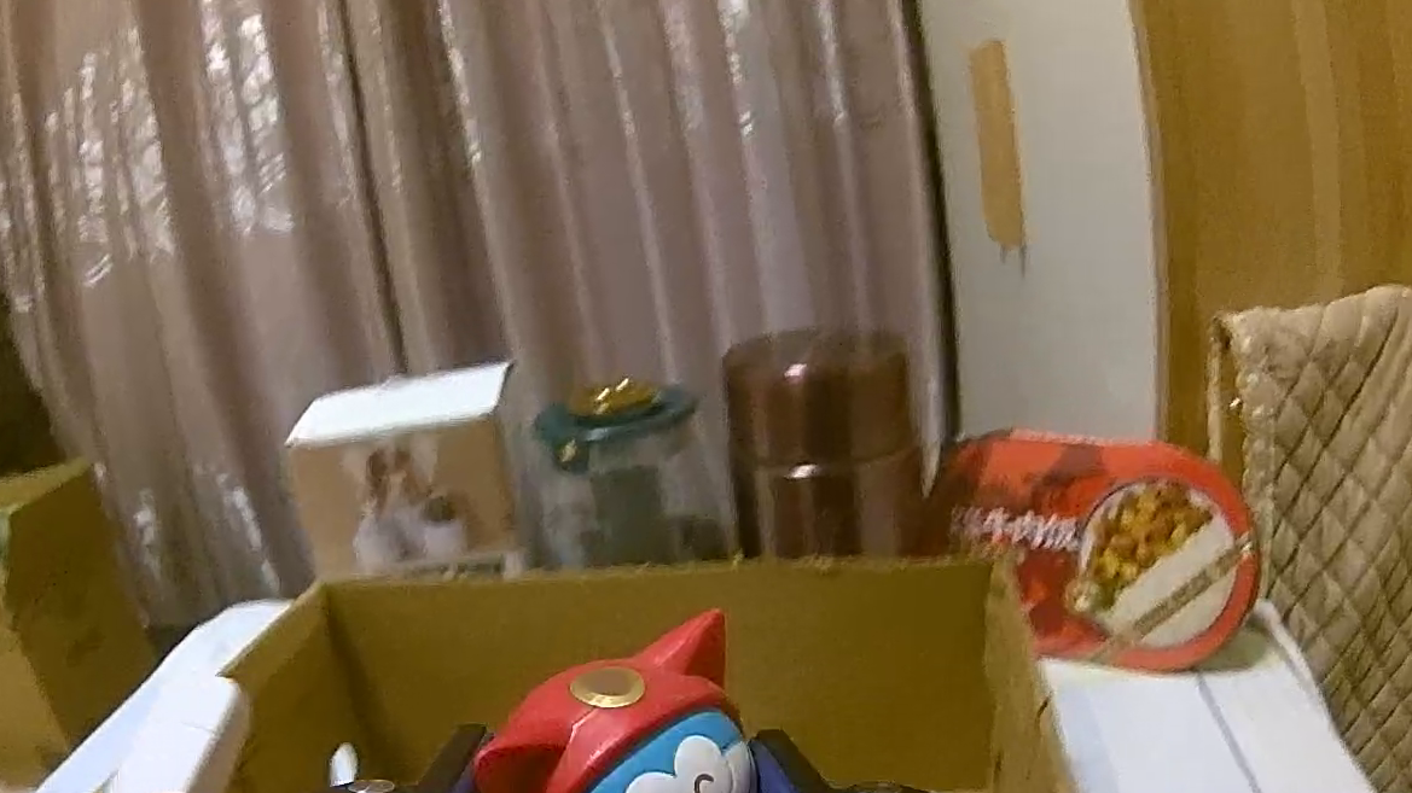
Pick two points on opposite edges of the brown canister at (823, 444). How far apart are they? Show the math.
Physical size ≈ 10.6 cm
Edges: (731, 452), (917, 437)
Apparent size = √((917 − 731)² + (452 − 437)²) = 187 px
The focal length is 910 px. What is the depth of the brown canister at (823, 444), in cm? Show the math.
Distance from the camera = focal length × physical size ÷ apparent size = 910 × 10.6 ÷ 187 = 51.6 cm
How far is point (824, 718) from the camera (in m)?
0.41
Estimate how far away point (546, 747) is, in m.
0.12
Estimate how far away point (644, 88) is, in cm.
126.5
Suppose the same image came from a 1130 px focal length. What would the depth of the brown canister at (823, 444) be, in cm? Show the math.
Distance from the camera = focal length × physical size ÷ apparent size = 1130 × 10.6 ÷ 187 = 64.1 cm
